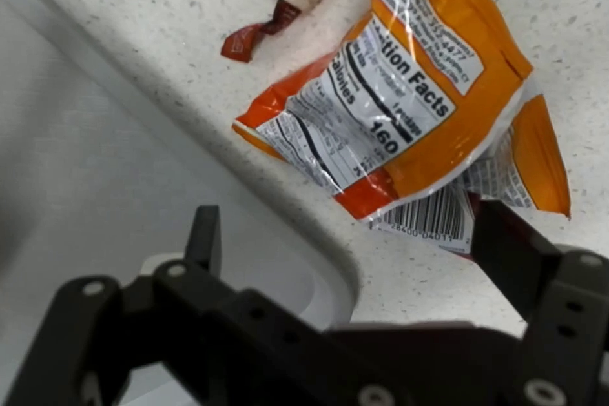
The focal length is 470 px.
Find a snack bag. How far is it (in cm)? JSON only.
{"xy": [413, 108], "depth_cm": 13.8}
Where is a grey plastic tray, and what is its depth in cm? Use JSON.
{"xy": [37, 143], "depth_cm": 22.9}
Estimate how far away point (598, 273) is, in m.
0.111
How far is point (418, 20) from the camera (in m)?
0.130
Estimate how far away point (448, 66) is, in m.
0.131
